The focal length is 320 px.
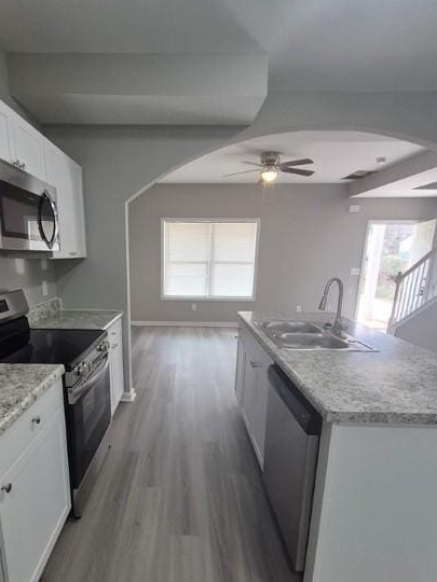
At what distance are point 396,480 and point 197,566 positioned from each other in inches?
39.1

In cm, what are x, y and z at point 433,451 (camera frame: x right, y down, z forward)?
(77, 60, 117)

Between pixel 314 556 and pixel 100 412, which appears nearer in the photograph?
pixel 314 556

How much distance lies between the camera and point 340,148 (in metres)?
4.52

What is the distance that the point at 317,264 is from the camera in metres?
6.65

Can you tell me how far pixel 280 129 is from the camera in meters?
3.01

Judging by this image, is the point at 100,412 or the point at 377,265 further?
the point at 377,265

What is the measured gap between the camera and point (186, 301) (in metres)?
6.55

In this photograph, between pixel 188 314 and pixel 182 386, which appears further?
pixel 188 314

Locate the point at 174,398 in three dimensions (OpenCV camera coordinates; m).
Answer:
(-0.48, 1.14, 3.15)

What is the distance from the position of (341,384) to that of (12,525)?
1.36 metres

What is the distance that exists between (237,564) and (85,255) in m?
2.60

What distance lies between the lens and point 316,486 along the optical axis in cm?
120

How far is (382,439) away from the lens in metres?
1.16

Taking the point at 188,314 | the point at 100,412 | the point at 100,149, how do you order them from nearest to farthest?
1. the point at 100,412
2. the point at 100,149
3. the point at 188,314

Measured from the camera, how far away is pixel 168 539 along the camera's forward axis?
1477 mm

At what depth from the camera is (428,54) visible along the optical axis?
2.59 m

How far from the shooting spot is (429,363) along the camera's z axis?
5.47 ft

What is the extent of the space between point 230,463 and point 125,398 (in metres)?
1.34

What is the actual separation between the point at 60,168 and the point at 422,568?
10.1ft

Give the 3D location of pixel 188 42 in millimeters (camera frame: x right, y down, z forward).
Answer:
(-224, -1572, 2311)

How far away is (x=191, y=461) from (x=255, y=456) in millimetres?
486

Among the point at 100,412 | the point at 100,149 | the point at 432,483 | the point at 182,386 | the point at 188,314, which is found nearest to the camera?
the point at 432,483
